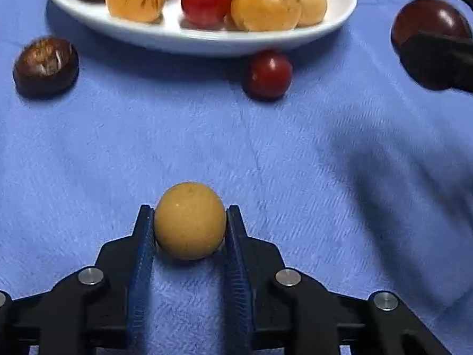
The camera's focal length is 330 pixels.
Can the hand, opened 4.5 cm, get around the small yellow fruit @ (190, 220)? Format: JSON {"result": true}
